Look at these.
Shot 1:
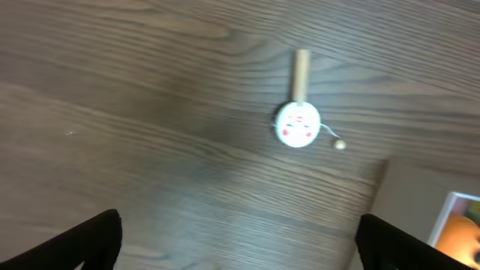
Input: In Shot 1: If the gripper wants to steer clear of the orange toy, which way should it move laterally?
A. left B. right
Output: A.
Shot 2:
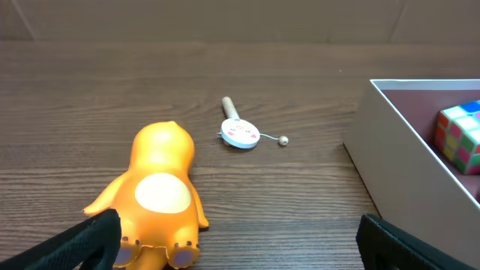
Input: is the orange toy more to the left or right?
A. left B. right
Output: A.
